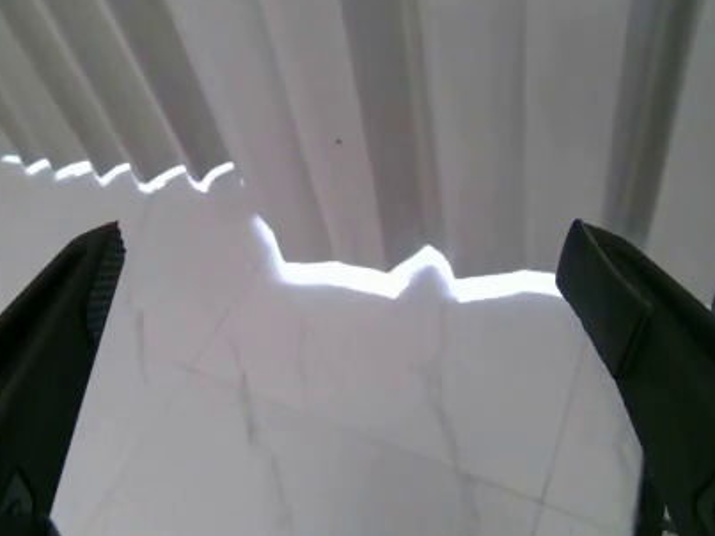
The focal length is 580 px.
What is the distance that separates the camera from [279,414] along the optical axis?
1.143 metres

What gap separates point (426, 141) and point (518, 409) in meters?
0.516

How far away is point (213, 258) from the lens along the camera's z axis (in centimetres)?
140.5

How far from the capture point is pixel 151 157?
1594 millimetres

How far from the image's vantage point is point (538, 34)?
84.1 cm

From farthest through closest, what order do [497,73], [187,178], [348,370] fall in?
1. [187,178]
2. [348,370]
3. [497,73]

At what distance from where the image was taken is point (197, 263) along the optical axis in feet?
4.608

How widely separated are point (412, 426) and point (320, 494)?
209 millimetres

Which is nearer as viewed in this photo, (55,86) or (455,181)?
(455,181)

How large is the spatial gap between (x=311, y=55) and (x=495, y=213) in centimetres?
45.4

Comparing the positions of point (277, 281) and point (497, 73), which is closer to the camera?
point (497, 73)

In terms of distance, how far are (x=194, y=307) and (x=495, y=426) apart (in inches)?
28.02

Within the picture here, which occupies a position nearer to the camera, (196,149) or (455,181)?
(455,181)

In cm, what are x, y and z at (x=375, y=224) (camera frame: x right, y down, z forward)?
(3.4, -9.1, 122.8)

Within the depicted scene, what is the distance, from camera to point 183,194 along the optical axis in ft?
5.087

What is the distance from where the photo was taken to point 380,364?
1172 mm

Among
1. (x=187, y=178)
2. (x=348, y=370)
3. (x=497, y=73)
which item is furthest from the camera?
(x=187, y=178)

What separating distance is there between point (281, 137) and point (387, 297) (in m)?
0.409

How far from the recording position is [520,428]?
41.62 inches

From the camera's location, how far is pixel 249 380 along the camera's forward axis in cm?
119.9

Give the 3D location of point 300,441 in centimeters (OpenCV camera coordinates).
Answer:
(-11.2, 33.5, 110.5)

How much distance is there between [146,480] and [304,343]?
41.9cm

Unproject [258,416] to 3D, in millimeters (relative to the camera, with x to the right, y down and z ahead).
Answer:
(-202, 301, 1147)
